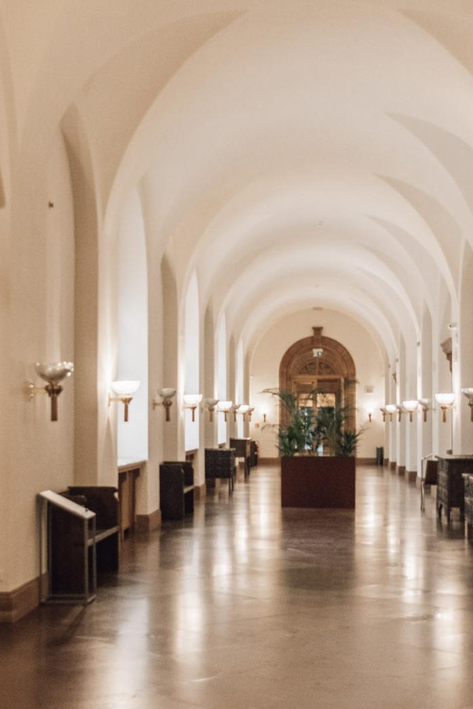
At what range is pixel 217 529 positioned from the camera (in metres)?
16.0

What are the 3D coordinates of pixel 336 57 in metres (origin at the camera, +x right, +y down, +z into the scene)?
(0.97, -2.91, 12.36)

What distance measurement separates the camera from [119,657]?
7.45 metres

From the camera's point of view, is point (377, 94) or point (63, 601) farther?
point (377, 94)

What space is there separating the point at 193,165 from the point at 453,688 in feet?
32.8

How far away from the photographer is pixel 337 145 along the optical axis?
1667 cm

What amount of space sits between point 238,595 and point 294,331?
30105 millimetres

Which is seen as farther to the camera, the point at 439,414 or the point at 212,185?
the point at 439,414

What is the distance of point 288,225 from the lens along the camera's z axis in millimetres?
23867

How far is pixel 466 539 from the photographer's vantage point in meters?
13.8

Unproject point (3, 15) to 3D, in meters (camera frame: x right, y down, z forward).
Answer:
(-1.54, -2.23, 8.40)

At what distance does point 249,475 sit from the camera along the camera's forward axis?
31916mm

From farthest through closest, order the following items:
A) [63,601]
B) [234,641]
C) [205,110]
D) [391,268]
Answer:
[391,268], [205,110], [63,601], [234,641]

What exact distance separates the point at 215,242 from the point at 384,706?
50.4 ft

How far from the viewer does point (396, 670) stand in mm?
7017

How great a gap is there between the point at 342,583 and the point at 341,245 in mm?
16786

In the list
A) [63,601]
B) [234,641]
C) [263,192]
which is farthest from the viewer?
[263,192]

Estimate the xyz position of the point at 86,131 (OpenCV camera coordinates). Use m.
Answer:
(-1.36, -2.01, 11.57)

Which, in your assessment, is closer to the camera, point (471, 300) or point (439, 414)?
point (471, 300)

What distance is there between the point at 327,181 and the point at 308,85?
587 centimetres

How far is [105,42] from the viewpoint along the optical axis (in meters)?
9.76

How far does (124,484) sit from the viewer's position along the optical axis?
47.7 ft

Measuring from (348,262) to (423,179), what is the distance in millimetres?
12712
